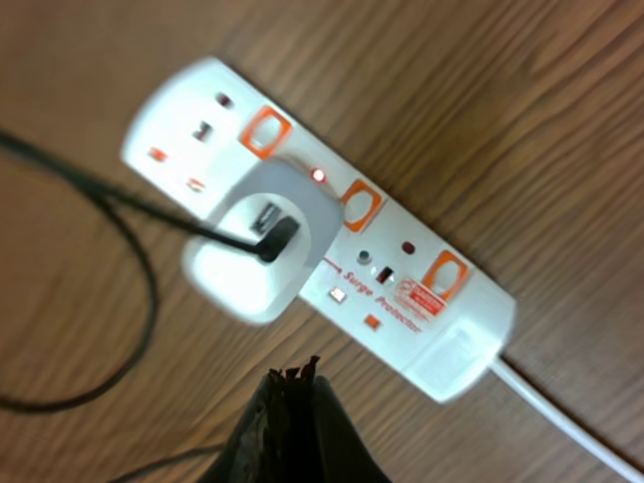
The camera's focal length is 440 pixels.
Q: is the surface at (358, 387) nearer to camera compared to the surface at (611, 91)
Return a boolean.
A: False
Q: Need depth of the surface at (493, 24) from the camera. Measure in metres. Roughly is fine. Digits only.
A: 0.21
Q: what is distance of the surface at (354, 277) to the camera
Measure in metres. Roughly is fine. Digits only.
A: 0.21
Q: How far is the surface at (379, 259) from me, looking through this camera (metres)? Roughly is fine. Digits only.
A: 0.21
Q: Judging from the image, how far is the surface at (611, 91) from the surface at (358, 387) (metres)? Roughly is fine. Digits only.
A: 0.20
